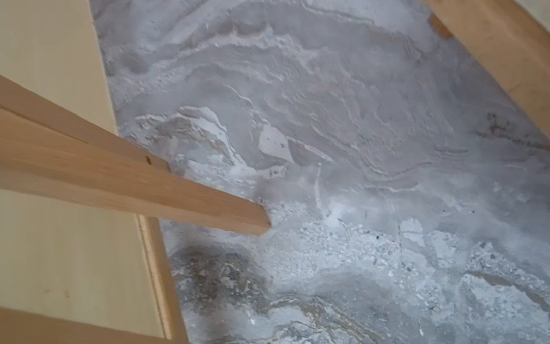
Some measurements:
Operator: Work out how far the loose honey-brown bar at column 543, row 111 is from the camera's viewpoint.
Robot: 0.175 m.
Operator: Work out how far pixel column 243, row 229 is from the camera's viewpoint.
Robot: 0.231 m.
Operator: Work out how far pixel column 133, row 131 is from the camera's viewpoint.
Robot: 0.333 m.
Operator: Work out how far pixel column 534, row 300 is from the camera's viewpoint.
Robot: 0.197 m.
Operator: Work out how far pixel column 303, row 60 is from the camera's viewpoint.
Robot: 0.284 m.
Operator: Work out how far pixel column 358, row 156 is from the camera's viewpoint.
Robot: 0.248 m.
